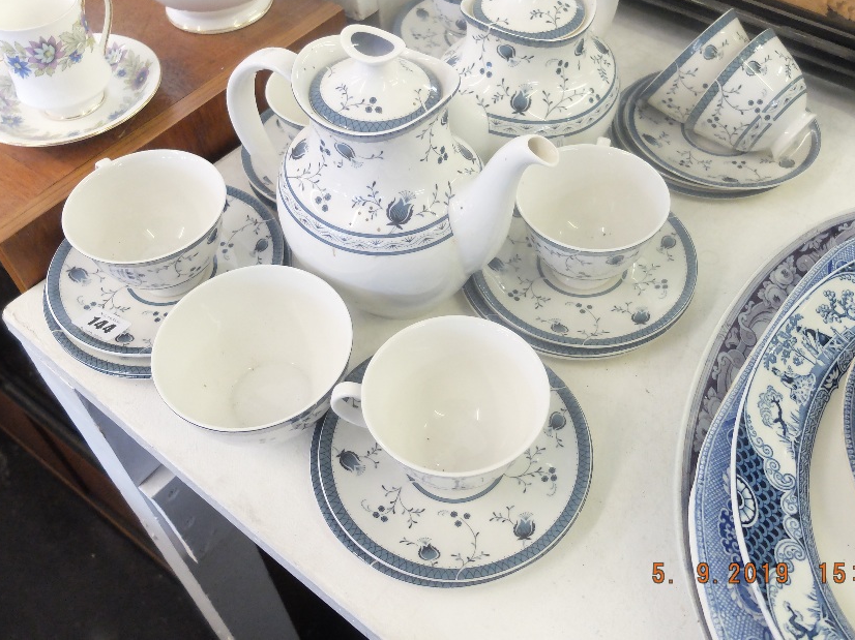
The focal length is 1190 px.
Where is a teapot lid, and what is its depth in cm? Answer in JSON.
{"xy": [373, 84], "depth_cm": 69.6}
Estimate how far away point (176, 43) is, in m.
0.94
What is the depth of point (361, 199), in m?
0.72
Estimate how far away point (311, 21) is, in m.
0.96
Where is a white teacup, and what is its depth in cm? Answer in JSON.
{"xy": [450, 400], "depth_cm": 74.0}
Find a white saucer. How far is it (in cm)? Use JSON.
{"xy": [141, 310], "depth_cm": 79.2}
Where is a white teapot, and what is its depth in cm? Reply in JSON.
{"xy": [381, 171], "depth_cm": 71.1}
